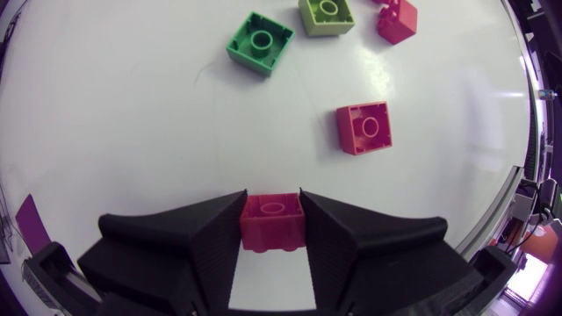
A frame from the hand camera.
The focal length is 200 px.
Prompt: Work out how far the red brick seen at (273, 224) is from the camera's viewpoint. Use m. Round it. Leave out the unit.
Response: 0.09

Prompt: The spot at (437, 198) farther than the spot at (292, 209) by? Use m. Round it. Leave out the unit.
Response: 0.05

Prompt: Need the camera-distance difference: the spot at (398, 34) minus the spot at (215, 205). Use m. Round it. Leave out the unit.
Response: 0.05

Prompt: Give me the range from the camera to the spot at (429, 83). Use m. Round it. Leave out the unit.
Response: 0.14

